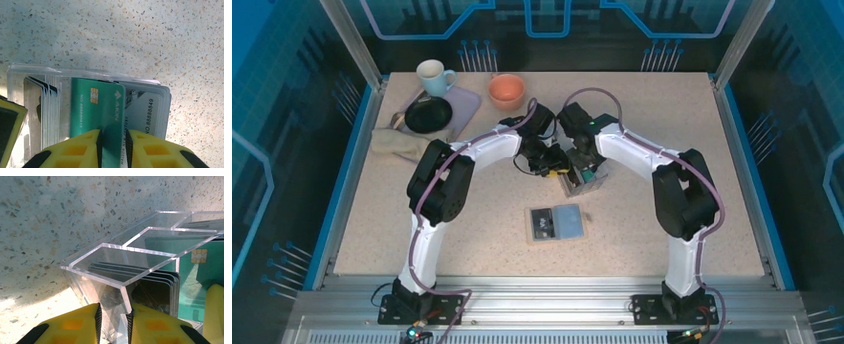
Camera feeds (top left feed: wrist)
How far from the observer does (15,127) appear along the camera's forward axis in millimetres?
71

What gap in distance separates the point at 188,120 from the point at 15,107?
199 mm

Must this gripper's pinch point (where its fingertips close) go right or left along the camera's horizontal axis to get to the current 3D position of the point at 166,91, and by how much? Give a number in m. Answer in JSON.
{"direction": "right", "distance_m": 0.033}

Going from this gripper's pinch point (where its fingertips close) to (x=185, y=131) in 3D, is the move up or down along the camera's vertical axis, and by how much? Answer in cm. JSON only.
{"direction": "down", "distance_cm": 3.0}

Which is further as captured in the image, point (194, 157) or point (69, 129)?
point (69, 129)

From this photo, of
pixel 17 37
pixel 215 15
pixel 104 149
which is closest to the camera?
pixel 104 149

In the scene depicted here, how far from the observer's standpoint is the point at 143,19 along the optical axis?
151mm

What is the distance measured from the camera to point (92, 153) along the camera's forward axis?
2.42 inches

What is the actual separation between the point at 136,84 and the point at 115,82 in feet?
0.05

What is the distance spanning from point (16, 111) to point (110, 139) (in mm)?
58

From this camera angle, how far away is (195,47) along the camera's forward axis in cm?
17.4

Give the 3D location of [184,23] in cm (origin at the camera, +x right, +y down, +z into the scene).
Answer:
(8.8, -7.5, 16.5)

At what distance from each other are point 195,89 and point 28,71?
20.1 centimetres

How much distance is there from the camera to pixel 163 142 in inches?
2.75

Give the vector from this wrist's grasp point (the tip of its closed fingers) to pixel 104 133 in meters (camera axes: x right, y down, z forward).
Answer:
(-0.007, -0.001, 0.002)

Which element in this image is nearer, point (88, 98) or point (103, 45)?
point (88, 98)

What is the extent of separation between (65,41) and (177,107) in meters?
0.16

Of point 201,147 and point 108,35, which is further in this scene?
point 201,147

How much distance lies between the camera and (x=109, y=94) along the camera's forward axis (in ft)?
0.30

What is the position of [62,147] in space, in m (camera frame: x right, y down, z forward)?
(-0.025, 0.030, 0.067)

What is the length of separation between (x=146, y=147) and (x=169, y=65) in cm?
12.6

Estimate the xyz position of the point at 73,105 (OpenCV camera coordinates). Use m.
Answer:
(-0.036, 0.018, 0.125)

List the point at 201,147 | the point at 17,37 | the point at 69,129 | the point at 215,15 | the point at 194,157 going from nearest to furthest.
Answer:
the point at 194,157, the point at 17,37, the point at 69,129, the point at 215,15, the point at 201,147

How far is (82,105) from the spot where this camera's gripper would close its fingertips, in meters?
0.04

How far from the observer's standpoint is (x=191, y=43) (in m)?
0.17

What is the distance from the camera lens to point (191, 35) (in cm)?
16.9

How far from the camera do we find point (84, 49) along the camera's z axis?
0.459 ft
